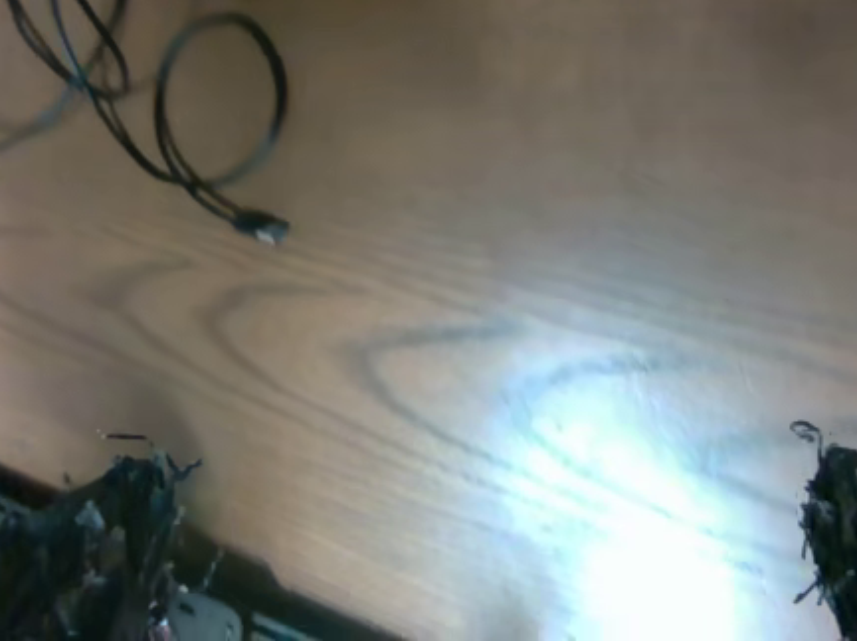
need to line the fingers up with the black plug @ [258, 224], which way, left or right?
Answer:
left
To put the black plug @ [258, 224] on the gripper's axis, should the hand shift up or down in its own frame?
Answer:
down
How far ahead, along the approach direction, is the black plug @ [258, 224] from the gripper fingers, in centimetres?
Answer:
29
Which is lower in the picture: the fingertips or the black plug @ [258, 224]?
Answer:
the fingertips
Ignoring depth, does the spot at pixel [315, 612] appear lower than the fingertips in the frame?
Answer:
yes
